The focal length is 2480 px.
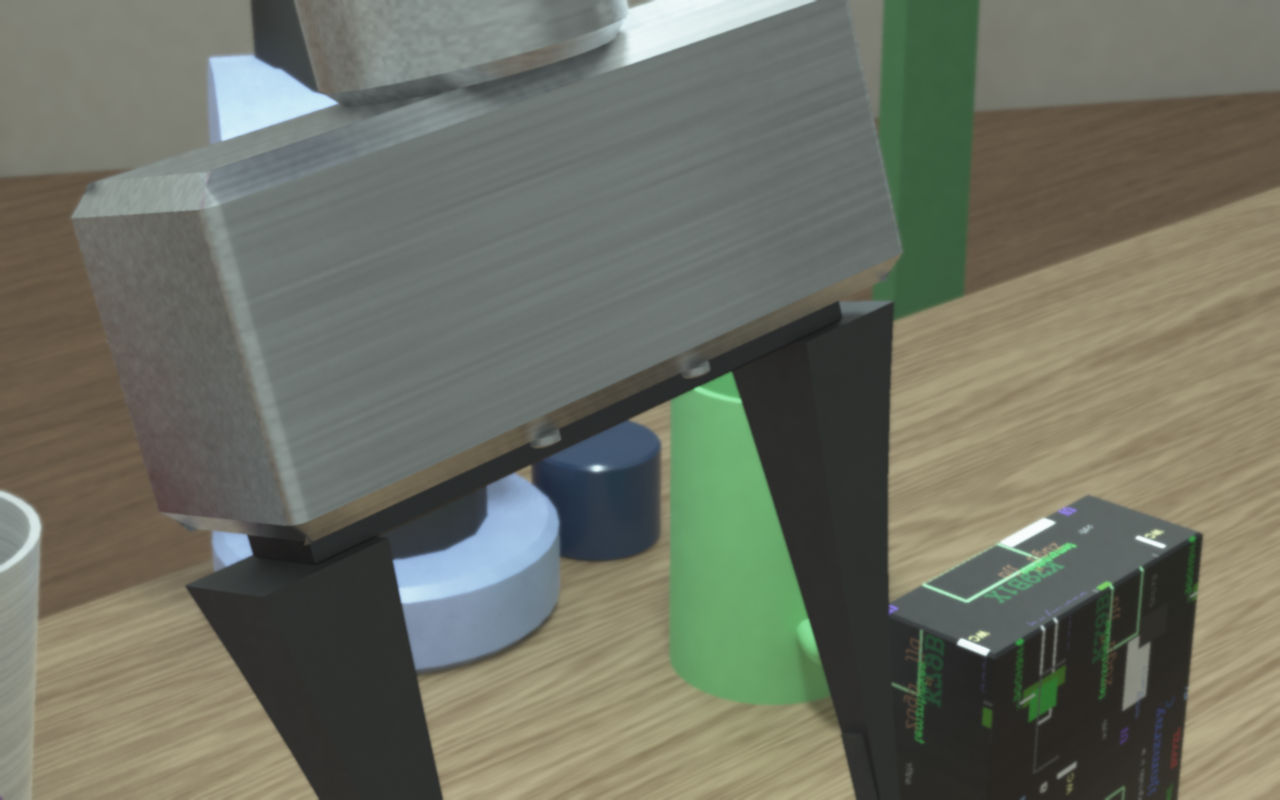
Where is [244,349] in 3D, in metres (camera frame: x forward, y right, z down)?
(0.350, -0.056, -0.007)

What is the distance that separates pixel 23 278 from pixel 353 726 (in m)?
3.15

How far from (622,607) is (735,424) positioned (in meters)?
0.13

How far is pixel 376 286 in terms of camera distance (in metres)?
0.36

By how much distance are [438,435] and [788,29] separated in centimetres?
9.9

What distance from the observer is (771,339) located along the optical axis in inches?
17.09

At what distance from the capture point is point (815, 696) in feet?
2.87

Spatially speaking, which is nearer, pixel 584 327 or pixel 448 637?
pixel 584 327

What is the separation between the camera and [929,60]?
8.340ft

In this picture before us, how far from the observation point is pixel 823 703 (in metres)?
0.88

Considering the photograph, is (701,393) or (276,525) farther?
(701,393)

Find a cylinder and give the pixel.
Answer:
(605, 493)

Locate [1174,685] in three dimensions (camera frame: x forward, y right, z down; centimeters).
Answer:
(63.6, 13.7, 7.3)

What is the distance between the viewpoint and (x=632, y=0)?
13.056 ft

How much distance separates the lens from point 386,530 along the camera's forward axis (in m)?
0.38

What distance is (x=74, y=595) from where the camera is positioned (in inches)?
99.70

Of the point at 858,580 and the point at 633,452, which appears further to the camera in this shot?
the point at 633,452

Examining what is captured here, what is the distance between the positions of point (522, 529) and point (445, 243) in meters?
0.56
